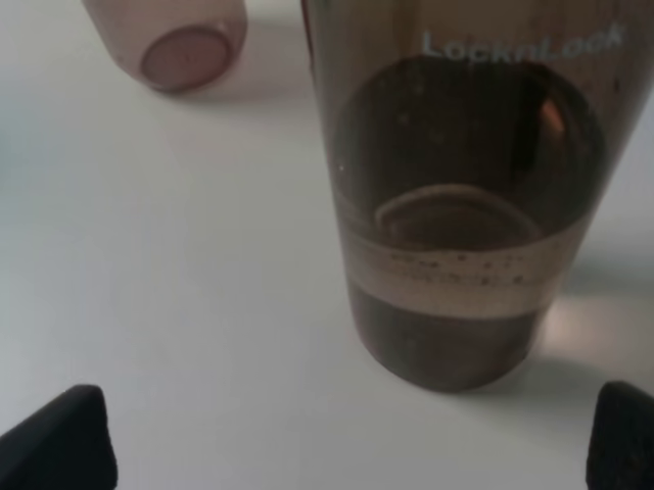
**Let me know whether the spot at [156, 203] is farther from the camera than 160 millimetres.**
yes

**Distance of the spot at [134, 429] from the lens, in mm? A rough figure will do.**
The camera is 229 millimetres from the spot at [134, 429].

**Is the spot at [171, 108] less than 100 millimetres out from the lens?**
no

